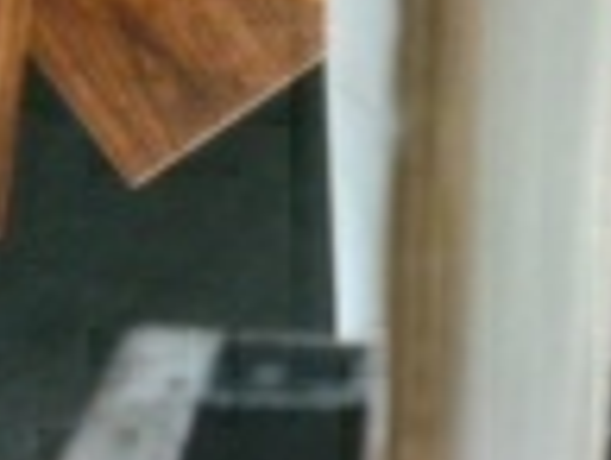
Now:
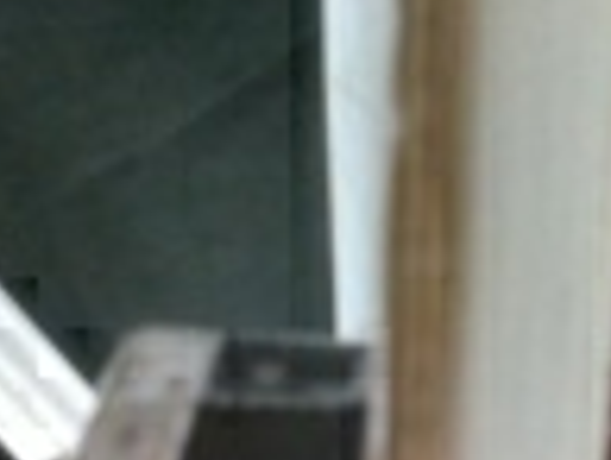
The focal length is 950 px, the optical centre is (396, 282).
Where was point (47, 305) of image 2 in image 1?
out of view
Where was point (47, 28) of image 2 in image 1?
out of view
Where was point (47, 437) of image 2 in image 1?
out of view
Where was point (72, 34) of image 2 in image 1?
out of view
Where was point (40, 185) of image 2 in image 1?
out of view
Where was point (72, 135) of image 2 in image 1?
out of view
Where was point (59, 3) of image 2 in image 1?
out of view
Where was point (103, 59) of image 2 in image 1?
out of view
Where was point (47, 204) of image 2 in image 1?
out of view
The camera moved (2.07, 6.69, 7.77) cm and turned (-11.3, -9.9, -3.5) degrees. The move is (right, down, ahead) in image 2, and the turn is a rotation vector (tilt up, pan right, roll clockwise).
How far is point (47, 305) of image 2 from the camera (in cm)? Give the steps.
In image 1: out of view, so can't triangulate
Estimated depth ≈ 74.8 cm
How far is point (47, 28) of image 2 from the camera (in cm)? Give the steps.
In image 1: out of view, so can't triangulate
Estimated depth ≈ 63.3 cm
